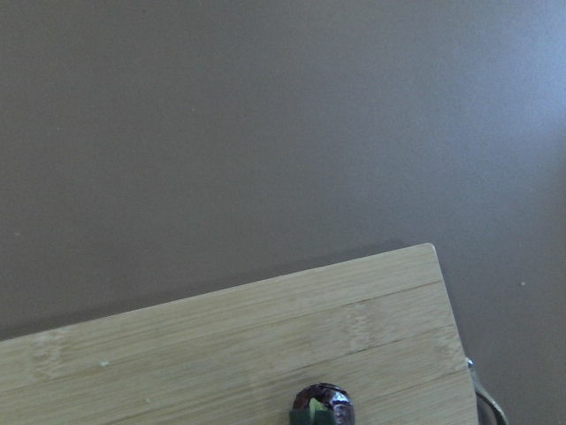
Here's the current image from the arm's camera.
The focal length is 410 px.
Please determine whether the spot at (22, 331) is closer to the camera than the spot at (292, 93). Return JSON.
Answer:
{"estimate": true}
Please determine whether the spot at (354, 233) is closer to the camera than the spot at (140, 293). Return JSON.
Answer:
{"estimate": false}
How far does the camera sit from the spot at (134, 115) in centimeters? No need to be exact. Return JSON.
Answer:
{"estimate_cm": 22}
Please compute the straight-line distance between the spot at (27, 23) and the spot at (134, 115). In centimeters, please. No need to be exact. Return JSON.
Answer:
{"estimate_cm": 7}
